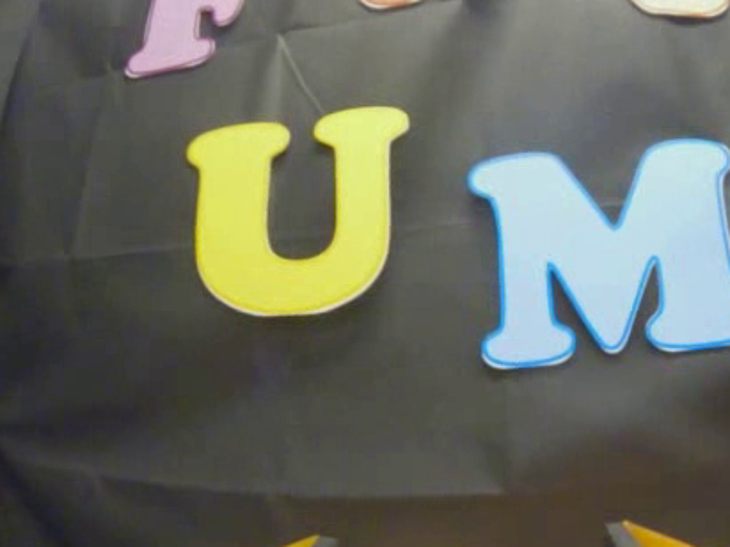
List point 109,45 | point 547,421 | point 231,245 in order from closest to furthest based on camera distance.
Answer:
point 547,421, point 231,245, point 109,45

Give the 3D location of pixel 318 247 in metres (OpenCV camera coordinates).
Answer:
(-0.066, -0.041, 0.799)

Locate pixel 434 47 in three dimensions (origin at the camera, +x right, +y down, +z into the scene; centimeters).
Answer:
(9.5, -39.5, 80.4)

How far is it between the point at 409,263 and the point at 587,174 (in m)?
0.276

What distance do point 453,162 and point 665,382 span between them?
440 millimetres

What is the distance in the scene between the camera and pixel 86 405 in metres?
0.816

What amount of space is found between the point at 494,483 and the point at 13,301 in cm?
86.6

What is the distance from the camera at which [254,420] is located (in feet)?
2.493

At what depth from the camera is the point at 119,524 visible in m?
0.779

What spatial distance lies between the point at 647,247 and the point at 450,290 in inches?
10.55

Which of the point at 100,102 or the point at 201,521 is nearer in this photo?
the point at 201,521

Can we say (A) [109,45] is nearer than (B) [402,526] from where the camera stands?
No

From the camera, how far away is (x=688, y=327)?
643mm

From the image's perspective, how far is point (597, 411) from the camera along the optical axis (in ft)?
2.120

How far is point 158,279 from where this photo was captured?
826 mm

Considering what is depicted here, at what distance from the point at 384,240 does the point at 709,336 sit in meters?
0.463

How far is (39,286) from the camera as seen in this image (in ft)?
2.864

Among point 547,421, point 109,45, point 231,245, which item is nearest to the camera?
point 547,421

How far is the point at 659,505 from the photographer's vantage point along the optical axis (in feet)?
2.026

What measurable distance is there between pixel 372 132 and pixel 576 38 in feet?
1.146

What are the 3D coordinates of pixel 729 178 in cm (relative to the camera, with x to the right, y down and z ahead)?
(50.1, -15.7, 66.4)

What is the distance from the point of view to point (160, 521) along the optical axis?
76.5 cm

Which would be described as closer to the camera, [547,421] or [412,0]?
[547,421]
